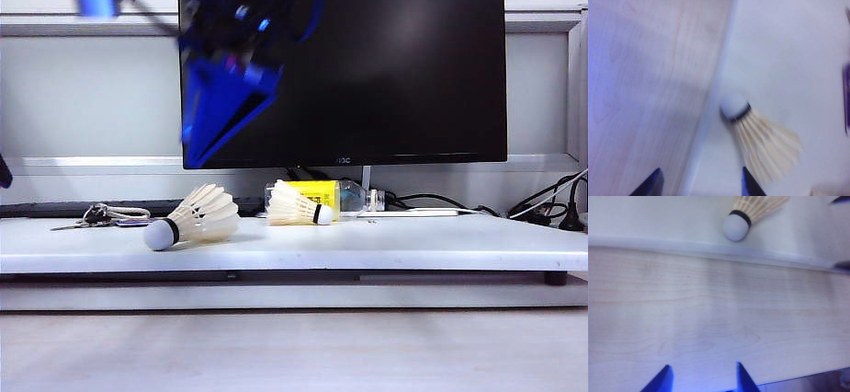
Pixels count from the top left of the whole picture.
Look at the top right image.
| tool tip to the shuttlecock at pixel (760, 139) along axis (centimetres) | 6.9 |
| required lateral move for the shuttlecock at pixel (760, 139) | right |
